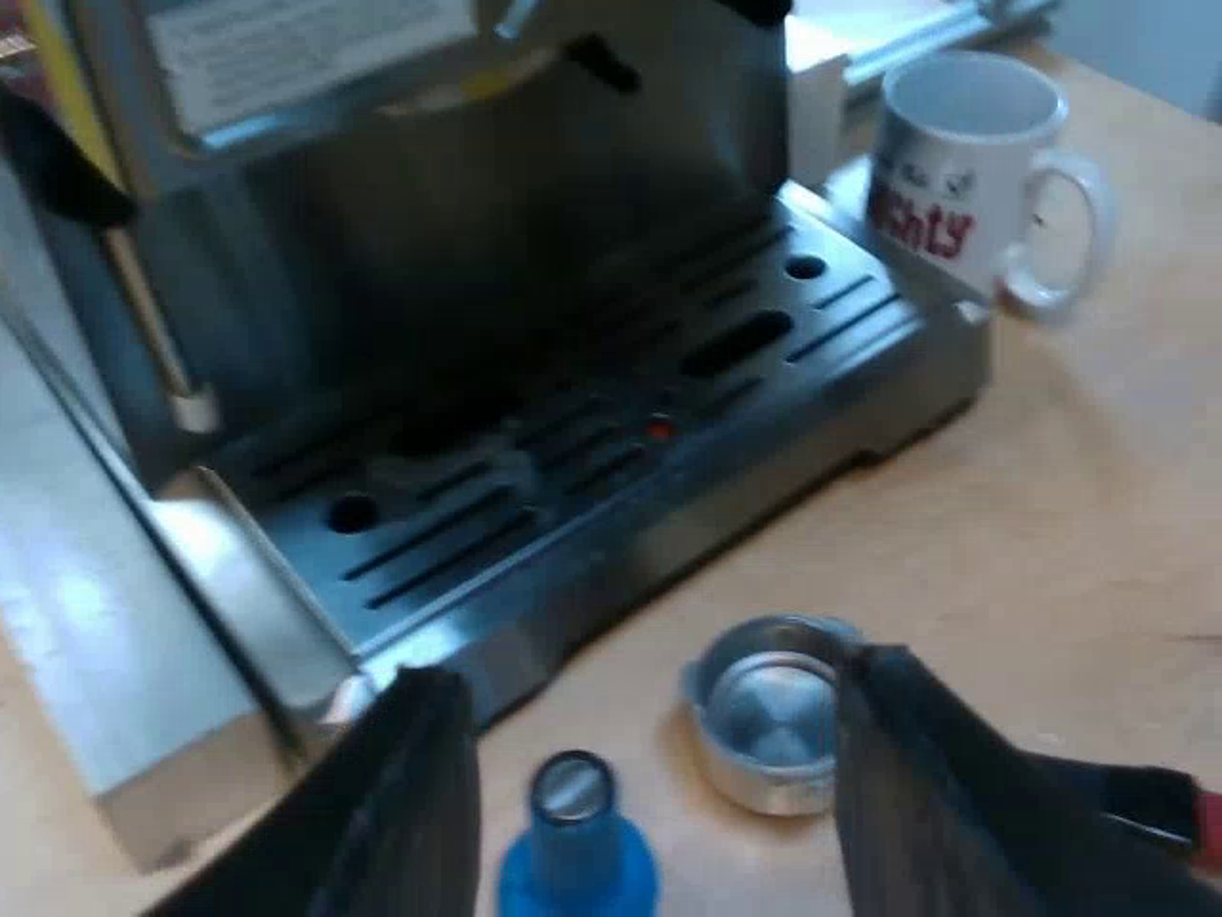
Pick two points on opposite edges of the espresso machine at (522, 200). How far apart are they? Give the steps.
Real span: about 32.6 cm
Endpoints: (100, 462), (784, 39)
Span in the image = sqrt((784 - 100)^2 + (462 - 39)^2) = 804 px
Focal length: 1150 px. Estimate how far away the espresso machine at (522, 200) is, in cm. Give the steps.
Distance = focal length * real span / span in the image = 1150 * 32.6 / 804 = 46.6 cm
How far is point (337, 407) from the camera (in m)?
0.44
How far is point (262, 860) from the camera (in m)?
0.08
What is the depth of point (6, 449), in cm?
43.5
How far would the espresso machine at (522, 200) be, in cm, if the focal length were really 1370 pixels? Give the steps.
Distance = focal length * real span / span in the image = 1370 * 32.6 / 804 = 55.5 cm
